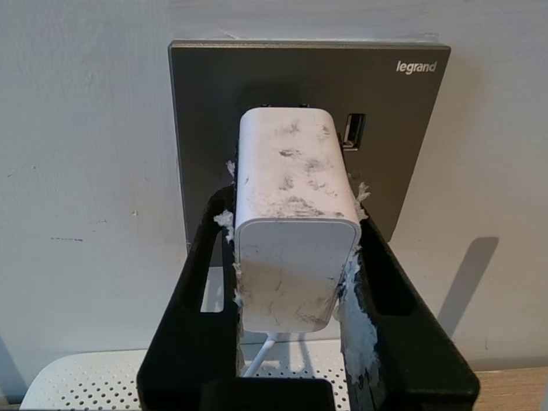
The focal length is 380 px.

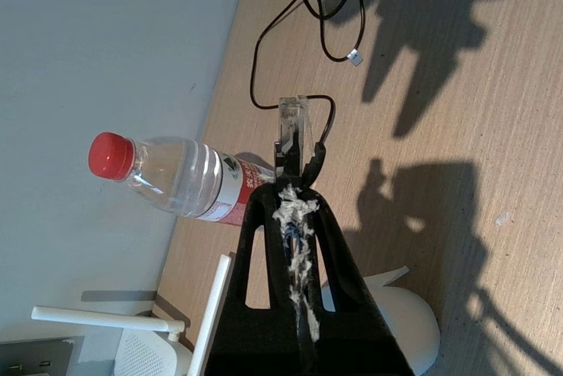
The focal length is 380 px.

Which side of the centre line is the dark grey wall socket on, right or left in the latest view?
left
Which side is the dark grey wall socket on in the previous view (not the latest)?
right
